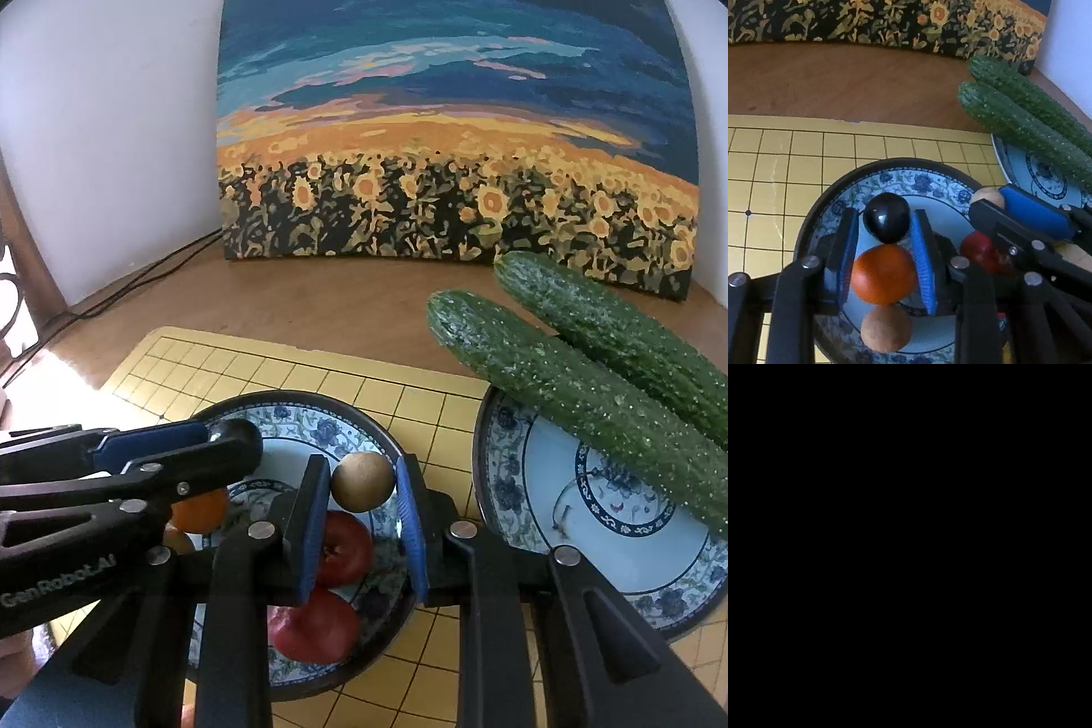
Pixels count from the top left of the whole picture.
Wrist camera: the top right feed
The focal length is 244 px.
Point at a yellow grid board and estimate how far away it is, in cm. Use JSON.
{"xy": [735, 168], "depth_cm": 14.5}
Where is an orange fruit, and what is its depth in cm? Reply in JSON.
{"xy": [884, 275], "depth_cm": 10.2}
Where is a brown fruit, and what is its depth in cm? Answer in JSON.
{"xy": [886, 329], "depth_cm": 9.1}
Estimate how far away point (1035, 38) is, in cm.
32.7
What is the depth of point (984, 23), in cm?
29.4
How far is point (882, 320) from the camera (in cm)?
9.4
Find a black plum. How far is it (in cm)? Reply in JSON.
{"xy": [887, 217], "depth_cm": 11.2}
